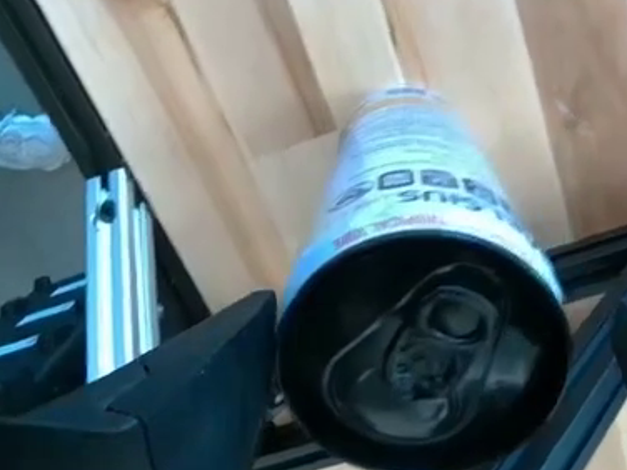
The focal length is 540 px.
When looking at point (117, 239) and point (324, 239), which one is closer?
point (324, 239)

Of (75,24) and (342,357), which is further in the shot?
(75,24)

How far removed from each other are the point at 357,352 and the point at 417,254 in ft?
0.071

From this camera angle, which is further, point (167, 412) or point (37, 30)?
point (37, 30)

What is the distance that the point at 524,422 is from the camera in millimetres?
97

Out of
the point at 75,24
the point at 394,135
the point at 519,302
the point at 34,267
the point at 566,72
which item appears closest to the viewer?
the point at 519,302

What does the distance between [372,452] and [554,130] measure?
177 mm

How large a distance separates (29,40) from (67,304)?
23.9 cm

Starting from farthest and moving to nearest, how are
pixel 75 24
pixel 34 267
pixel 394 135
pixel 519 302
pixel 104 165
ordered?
pixel 34 267
pixel 104 165
pixel 75 24
pixel 394 135
pixel 519 302

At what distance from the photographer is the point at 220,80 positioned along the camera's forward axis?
0.238m

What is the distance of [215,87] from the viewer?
0.786ft

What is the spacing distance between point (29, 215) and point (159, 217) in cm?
115.5

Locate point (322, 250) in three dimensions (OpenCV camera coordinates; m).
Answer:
(0.002, 0.003, 0.096)

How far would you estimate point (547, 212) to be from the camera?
238mm

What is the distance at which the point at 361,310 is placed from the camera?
98mm

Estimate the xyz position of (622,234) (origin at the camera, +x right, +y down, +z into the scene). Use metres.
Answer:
(0.143, 0.000, 0.230)

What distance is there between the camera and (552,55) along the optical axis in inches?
8.35

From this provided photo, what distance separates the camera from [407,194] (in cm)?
10.0

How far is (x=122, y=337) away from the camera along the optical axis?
0.232 meters

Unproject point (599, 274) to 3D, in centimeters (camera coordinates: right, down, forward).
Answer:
(12.9, 1.8, 22.6)

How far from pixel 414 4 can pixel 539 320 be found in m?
0.164

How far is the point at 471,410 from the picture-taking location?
0.323 feet

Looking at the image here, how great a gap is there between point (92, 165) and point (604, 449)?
12.17 inches
